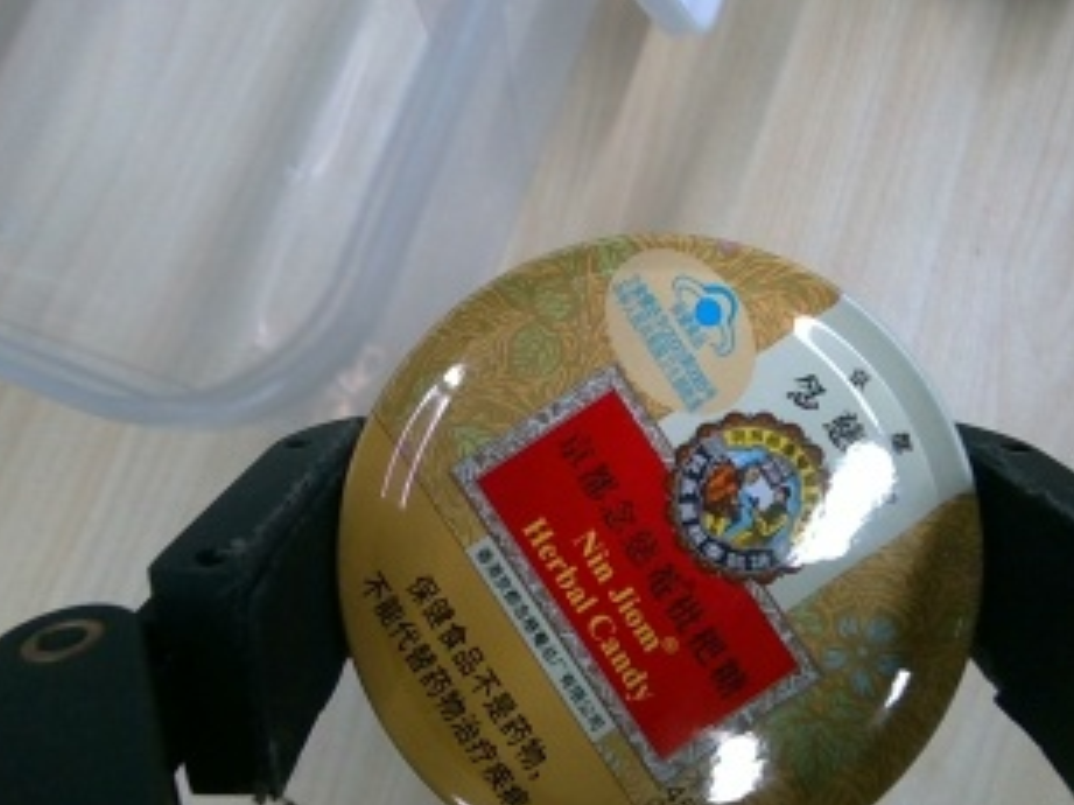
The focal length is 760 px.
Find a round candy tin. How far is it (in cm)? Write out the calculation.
Pixel: (662, 512)
Edge pixels: (344, 533), (977, 533)
Size in the image = 977 - 344 = 633 px
Physical size ≈ 6.7 cm
Distance = focal length * physical size / size in the image = 760 * 6.7 / 633 = 8.0 cm
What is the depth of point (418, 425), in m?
0.079
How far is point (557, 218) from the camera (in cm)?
23.0
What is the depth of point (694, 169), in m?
0.232
